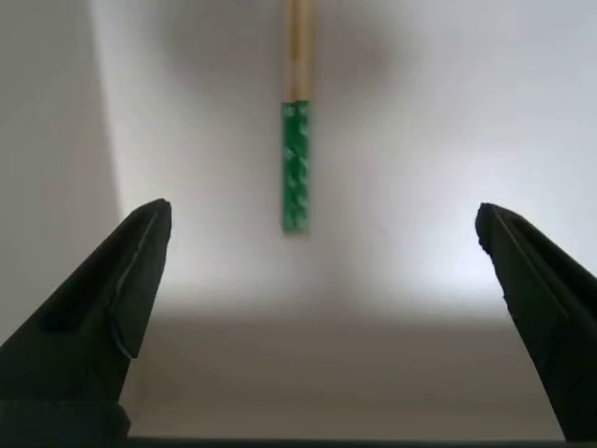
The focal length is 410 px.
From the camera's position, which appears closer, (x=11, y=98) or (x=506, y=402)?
(x=11, y=98)

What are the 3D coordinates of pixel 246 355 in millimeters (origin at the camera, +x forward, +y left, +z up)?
(285, 36, -92)

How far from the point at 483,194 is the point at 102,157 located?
22.3 centimetres

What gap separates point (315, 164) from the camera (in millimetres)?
242

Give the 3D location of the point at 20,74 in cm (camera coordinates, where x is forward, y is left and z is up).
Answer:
(17.3, 12.0, 6.5)

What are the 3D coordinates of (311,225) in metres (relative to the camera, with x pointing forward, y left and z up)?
(0.256, -0.008, -0.001)

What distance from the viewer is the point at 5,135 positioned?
0.165m

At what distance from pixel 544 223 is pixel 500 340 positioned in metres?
0.081

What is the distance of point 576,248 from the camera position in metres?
0.242

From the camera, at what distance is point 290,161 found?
240 millimetres

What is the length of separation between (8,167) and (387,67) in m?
0.188

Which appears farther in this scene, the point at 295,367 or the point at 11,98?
the point at 295,367

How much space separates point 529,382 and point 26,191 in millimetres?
311

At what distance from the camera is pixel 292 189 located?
247 millimetres

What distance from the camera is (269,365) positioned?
28.7 cm

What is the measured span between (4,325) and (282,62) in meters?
0.181

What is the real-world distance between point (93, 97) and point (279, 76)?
104 mm

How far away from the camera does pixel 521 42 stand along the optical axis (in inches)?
8.26

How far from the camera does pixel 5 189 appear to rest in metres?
0.165

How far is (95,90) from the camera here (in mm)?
225

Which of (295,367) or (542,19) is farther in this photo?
(295,367)
